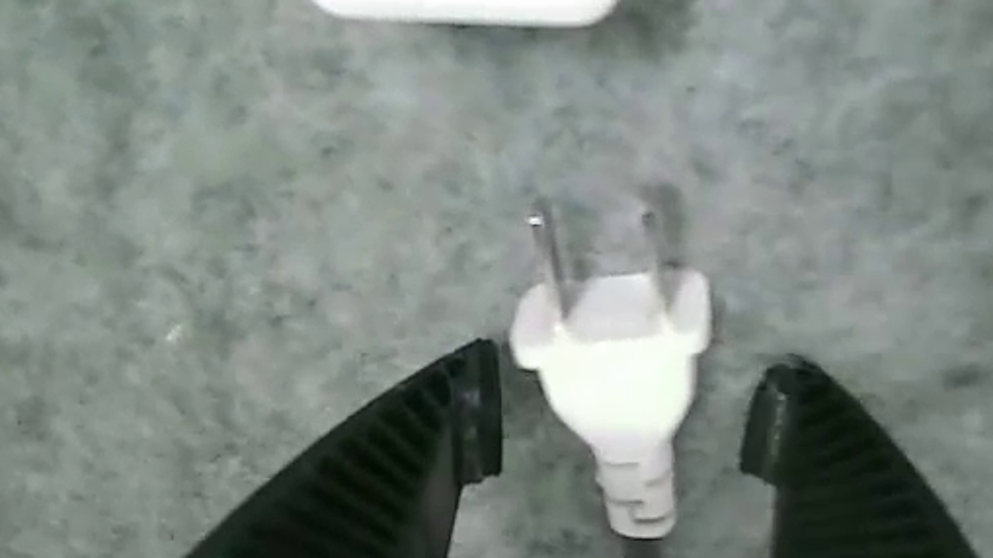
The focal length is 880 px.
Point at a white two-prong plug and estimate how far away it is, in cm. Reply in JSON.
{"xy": [611, 344], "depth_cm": 10.8}
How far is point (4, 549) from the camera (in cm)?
14.5
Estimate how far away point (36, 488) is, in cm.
13.8
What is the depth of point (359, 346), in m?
0.120
